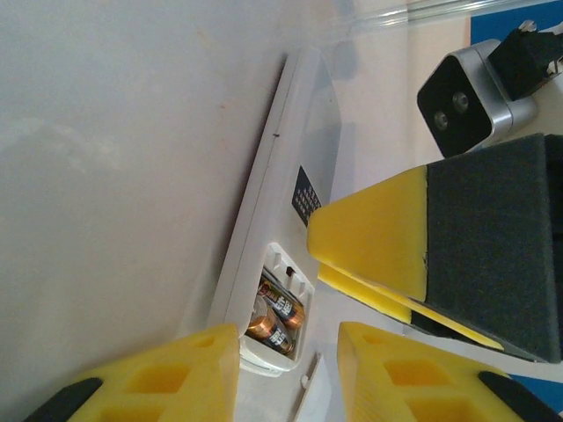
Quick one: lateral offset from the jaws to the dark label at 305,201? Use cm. right by 0.7 centimeters
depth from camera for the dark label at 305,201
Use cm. around 13.6 centimeters
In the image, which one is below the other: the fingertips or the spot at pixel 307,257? the fingertips
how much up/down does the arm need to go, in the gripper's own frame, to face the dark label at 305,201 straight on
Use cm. up by 1.6 centimeters
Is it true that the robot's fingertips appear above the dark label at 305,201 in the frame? no
